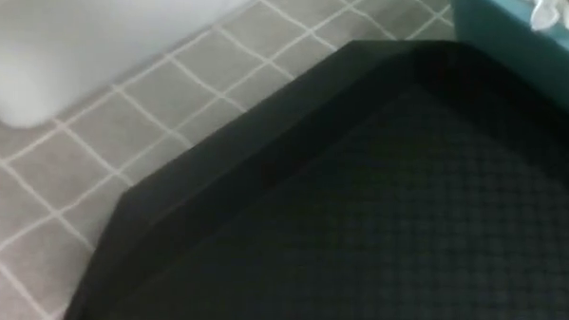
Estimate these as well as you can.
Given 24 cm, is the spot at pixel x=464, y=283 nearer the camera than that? No
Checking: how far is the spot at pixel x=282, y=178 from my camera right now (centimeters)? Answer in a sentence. Along the camera's viewing axis, the spot at pixel x=282, y=178 is 50.7 cm out.
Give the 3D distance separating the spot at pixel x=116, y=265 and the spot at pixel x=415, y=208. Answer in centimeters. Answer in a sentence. Taking depth into account, the spot at pixel x=116, y=265 and the spot at pixel x=415, y=208 are 16.3 cm apart.
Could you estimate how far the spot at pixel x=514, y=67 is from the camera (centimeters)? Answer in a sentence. From the lens, the spot at pixel x=514, y=67 is about 52.1 cm away.
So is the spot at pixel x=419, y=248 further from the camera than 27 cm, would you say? Yes
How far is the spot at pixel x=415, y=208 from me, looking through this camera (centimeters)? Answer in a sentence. The distance from the camera to the spot at pixel x=415, y=208 is 49.5 cm.
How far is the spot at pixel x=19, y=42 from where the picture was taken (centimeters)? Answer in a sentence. Looking through the camera, the spot at pixel x=19, y=42 is about 47.2 cm away.
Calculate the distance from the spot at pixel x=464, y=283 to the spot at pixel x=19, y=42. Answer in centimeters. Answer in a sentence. The vector from the spot at pixel x=464, y=283 to the spot at pixel x=19, y=42 has a length of 26.5 cm.
